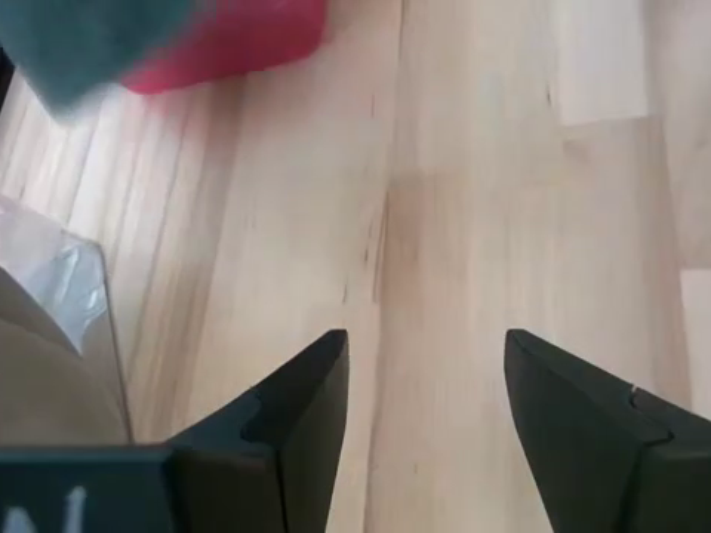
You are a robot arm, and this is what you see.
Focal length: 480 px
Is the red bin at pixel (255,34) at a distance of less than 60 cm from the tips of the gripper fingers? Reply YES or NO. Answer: YES
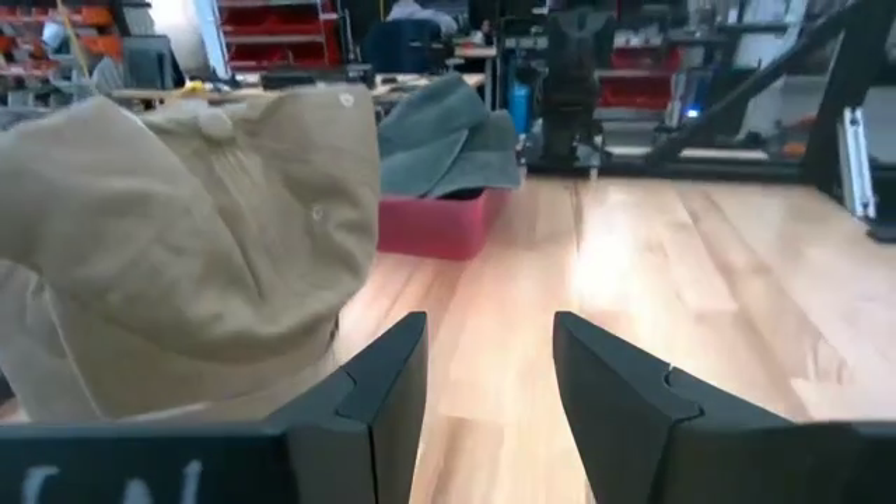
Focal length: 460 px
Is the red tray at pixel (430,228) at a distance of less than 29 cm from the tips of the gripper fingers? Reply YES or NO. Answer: NO
